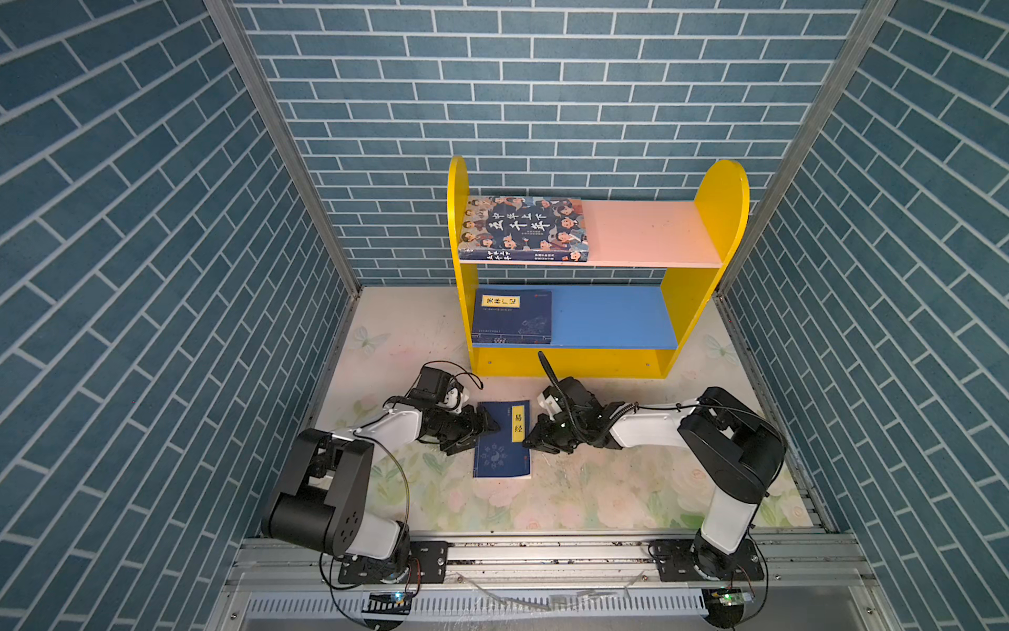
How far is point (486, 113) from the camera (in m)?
0.879
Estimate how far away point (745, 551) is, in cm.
76.0
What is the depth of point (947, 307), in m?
0.604
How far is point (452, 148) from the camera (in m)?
0.940
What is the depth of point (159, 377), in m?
0.600
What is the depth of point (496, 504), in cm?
82.5
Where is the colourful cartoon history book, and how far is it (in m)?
(495, 228), 0.736 m
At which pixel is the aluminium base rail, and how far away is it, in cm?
(548, 582), 73.5 cm
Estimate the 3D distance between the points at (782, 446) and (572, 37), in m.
0.808
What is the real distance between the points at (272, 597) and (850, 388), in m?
1.189
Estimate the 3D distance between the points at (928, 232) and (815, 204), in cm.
28.1
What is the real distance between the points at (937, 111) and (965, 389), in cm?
44.4
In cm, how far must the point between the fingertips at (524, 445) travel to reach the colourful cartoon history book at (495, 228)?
49.3
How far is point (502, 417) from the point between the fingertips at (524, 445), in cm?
9.6
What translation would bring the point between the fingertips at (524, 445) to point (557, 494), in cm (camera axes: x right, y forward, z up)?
7.2, -5.6, -8.9
